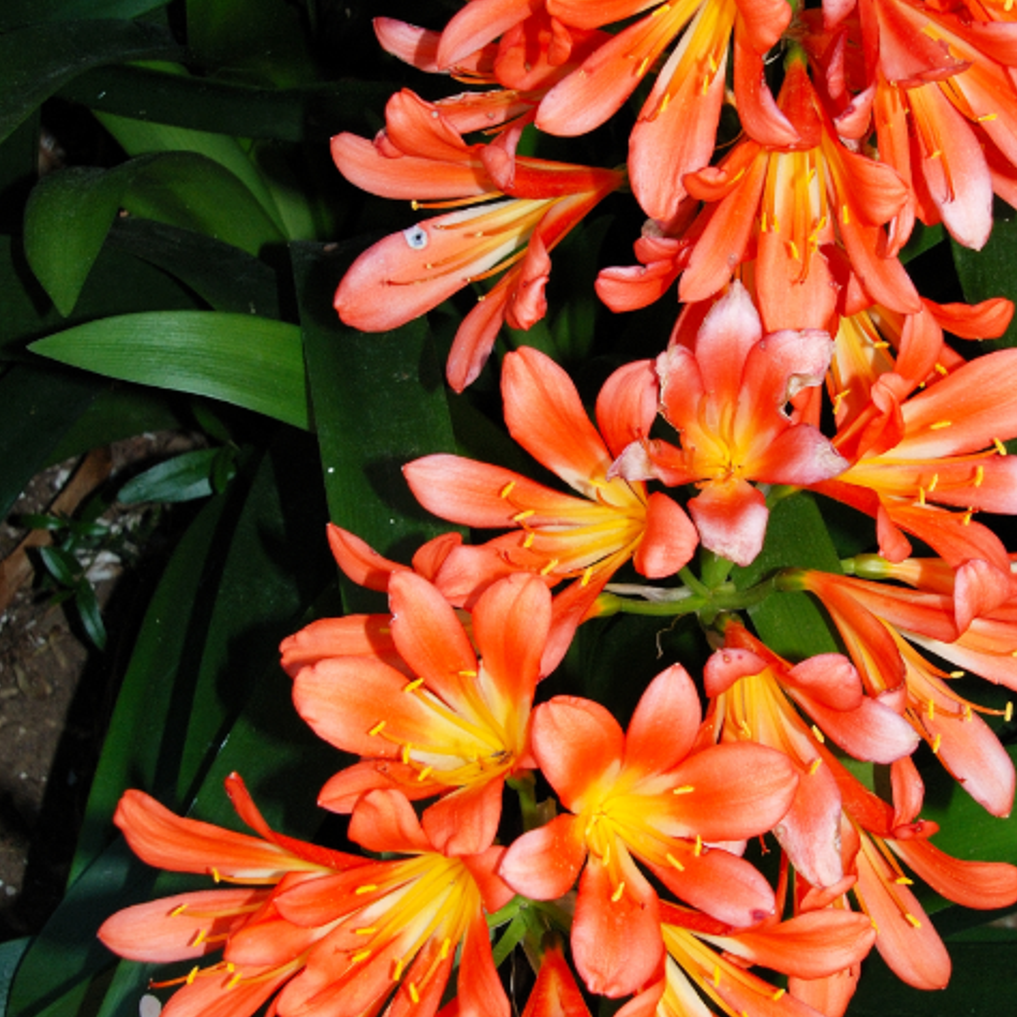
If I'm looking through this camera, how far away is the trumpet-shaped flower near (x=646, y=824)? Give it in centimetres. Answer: about 46.5 centimetres
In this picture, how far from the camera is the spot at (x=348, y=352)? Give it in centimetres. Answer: about 57.8 centimetres
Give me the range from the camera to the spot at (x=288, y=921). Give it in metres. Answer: about 0.459 metres
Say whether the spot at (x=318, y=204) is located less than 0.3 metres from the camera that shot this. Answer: nope
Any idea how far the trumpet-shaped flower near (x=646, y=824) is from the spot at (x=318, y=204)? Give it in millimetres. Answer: about 338 millimetres
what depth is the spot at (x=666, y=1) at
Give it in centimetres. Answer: about 50.4 centimetres
